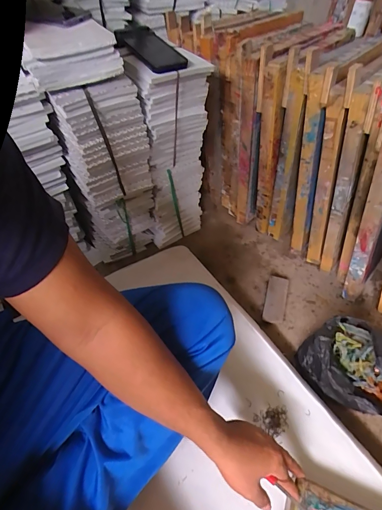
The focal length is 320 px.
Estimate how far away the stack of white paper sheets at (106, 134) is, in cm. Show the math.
Edges: (72, 89), (102, 209)
Actual span ≈ 27.3 cm
Apparent span = √((102 − 72)² + (209 − 89)²) = 124 px
Distance from the camera = focal length × actual span / apparent span = 320 × 27.3 / 124 = 70.5 cm
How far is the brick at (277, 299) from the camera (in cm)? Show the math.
Edges: (280, 276), (271, 323)
Actual span ≈ 12.6 cm
Apparent span = √((280 − 271)² + (323 − 276)²) = 48 px
Distance from the camera = focal length × actual span / apparent span = 320 × 12.6 / 48 = 84.0 cm
